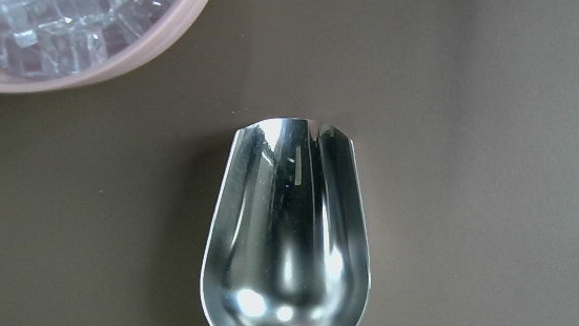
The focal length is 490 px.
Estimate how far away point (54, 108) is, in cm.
30.8
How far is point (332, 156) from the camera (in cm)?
29.1
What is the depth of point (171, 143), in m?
0.31
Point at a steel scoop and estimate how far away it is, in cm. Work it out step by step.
Location: (285, 262)
Opposite edges: (201, 284), (362, 316)
Size in the image = sqrt((362 - 201)**2 + (316 - 284)**2) = 164 px
Physical size ~ 9.4 cm
Depth = focal length * physical size / size in the image = 490 * 9.4 / 164 = 28.1 cm
